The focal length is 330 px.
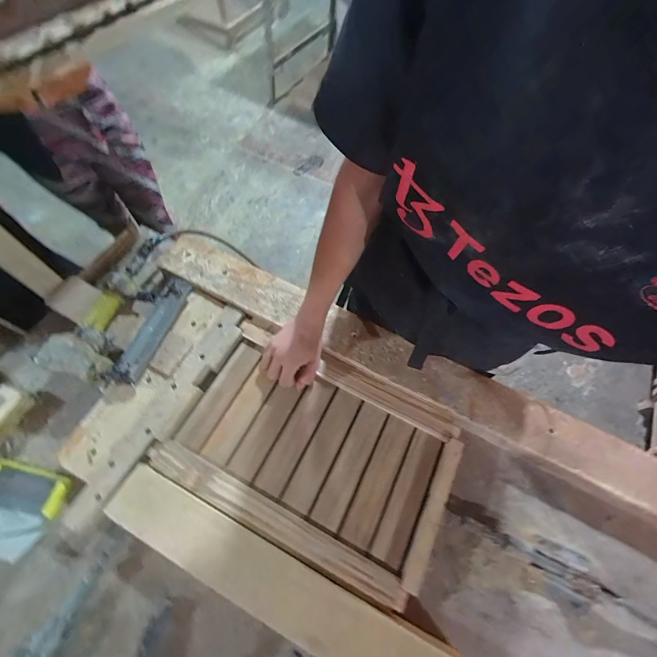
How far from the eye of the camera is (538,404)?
58.2cm

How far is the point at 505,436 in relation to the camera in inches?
21.74

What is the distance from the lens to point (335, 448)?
1.843ft

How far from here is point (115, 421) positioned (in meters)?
0.54

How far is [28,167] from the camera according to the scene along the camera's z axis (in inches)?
32.42

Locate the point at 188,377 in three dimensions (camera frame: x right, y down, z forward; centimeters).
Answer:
(-24.8, 8.8, 58.0)

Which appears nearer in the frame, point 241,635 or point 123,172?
point 241,635

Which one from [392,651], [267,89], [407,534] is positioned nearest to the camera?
[392,651]

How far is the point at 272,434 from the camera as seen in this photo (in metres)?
0.56

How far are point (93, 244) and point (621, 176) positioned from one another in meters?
2.32

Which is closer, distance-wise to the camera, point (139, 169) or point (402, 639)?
point (402, 639)

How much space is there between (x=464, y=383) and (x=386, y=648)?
0.40 meters

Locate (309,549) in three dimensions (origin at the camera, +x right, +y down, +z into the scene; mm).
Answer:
(-27, 327, 483)

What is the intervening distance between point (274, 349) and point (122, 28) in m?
0.53

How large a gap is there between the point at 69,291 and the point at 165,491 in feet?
1.35

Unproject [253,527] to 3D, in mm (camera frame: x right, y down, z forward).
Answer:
(-112, 296, 486)

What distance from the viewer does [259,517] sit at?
0.50 metres

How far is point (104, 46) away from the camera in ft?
1.56

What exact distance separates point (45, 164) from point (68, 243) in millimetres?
1126

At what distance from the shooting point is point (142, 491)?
49.6 cm

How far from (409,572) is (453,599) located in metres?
0.09

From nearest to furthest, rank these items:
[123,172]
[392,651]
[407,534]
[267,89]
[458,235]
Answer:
1. [458,235]
2. [392,651]
3. [407,534]
4. [123,172]
5. [267,89]
